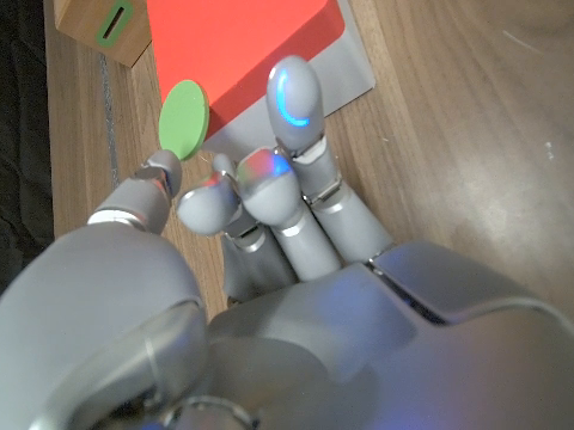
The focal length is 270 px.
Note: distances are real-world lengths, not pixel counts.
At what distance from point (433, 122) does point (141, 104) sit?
332 millimetres

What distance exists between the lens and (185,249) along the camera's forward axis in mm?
270

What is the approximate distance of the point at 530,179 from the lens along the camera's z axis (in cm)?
14.7

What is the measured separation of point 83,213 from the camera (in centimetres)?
40.9

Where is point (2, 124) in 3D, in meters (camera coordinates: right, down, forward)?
(-0.563, -0.165, 0.458)

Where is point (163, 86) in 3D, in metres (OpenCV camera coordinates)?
(-0.086, -0.081, 0.174)

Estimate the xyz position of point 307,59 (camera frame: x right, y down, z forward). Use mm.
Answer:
(10, -74, 141)

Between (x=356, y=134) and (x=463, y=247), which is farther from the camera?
(x=356, y=134)

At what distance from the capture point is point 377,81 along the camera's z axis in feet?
0.61

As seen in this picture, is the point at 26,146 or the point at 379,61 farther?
the point at 26,146

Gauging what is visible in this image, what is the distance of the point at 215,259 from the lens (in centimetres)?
24.7

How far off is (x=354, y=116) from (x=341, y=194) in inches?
4.40

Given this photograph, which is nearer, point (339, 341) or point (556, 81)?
point (339, 341)

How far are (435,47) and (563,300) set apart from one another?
0.14m

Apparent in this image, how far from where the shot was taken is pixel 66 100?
474 mm

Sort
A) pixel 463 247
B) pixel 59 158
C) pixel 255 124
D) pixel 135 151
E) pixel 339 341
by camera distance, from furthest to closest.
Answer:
pixel 59 158 > pixel 135 151 > pixel 255 124 > pixel 463 247 > pixel 339 341

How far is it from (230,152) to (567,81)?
0.18 m

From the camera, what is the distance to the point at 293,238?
9.3 centimetres

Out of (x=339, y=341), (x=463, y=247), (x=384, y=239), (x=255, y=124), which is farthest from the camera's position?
(x=255, y=124)

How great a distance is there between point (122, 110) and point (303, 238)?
386 mm

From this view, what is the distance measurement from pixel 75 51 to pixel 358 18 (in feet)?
1.78

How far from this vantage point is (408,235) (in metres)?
0.17

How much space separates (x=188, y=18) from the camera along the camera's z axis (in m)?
0.16
